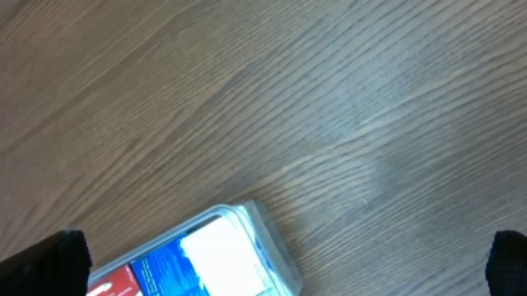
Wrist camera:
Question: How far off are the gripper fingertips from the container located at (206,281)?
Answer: Approximately 381 mm.

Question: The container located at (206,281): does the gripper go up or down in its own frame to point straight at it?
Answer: Down.

